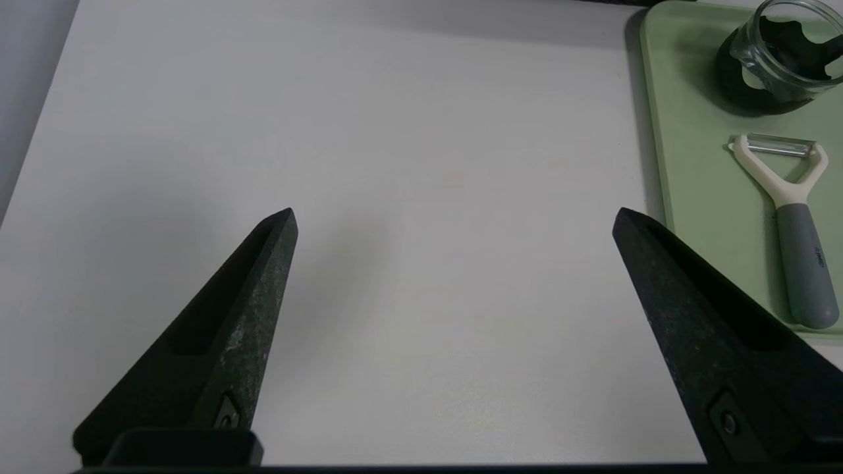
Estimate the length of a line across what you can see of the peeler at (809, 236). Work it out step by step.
Real size: about 13.5 cm
Edge pixels: (772, 135), (838, 312)
Size in the image = sqrt((838 - 772)^2 + (312 - 135)^2) = 189 px
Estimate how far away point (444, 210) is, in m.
0.29
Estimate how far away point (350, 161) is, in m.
0.29
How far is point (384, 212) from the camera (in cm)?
28.2
